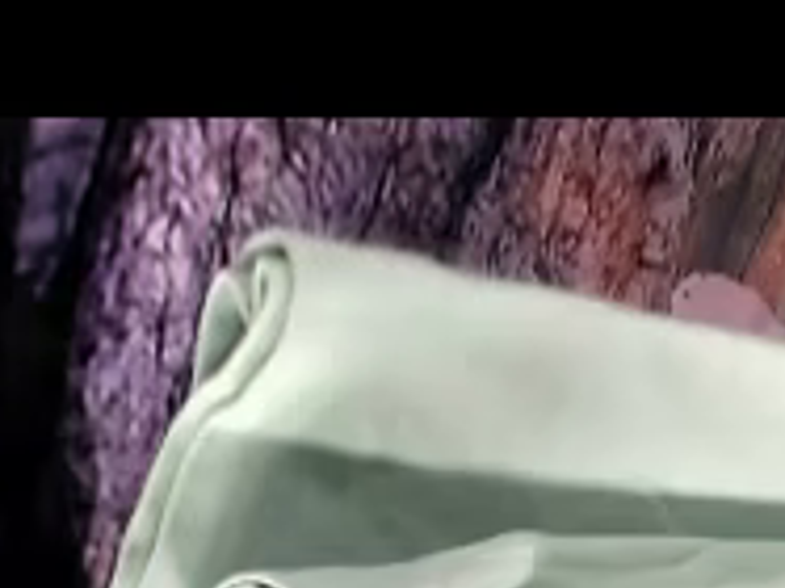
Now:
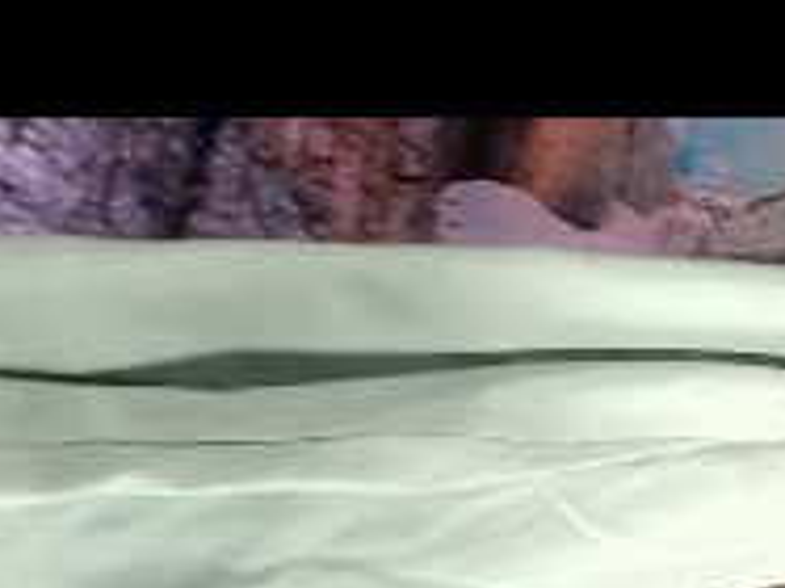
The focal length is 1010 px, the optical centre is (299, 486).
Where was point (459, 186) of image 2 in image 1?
[697, 280]
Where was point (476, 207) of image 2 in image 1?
[709, 304]
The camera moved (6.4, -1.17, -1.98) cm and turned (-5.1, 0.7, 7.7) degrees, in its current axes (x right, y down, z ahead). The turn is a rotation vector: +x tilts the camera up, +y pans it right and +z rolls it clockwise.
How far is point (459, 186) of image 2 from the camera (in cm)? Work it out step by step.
Same point in image 1: (697, 280)
Lens distortion: small
With the camera's turn undone = (697, 280) rotated by (5.1, -0.7, -7.7) degrees = (655, 134)
Parallax in x = 655 − 459 = 196 px
Pixels from centre = 655 − 299 = 356 px
Depth = (focal length × move right − pixels from centre × move ahead) / parallax = (1010 × 6.4 − 356 × (-1.98)) / 196 = (6464 − (-704.88)) / 196 = 7168.88 / 196 = 36.6 cm
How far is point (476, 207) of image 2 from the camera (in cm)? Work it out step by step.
Same point in image 1: (709, 304)
Lens distortion: small
With the camera's turn undone = (709, 304) rotated by (5.1, -0.7, -7.7) degrees = (669, 157)
Parallax in x = 669 − 476 = 193 px
Pixels from centre = 669 − 299 = 370 px
Depth = (focal length × move right − pixels from centre × move ahead) / parallax = (1010 × 6.4 − 370 × (-1.98)) / 193 = (6464 − (-732.6)) / 193 = 7196.6 / 193 = 37.3 cm
